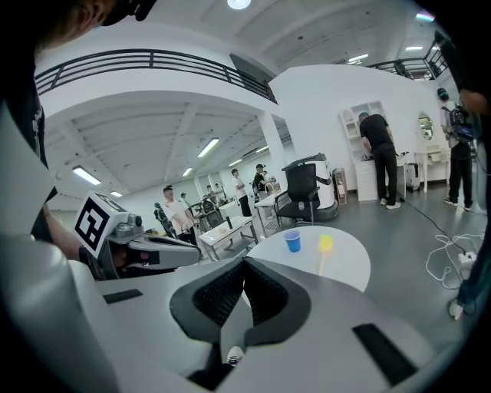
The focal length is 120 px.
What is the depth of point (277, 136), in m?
2.266
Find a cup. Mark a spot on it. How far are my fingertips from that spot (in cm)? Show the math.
Where the fingertips would meet: pixel (238, 255), depth ≈ 10.7 cm
Cup: pixel (292, 242), depth ≈ 43.5 cm
Forward = object depth - fingertip depth = 43.5 - 10.7 = 32.8 cm
Right of the fingertips ≈ 19.8 cm
Down from the fingertips ≈ 11.4 cm
Total distance = sqrt(forward^2 + right^2 + down^2) = sqrt(32.8^2 + 19.8^2 + 11.4^2) = 40.0 cm
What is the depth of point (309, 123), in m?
2.287
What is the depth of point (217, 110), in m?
2.002
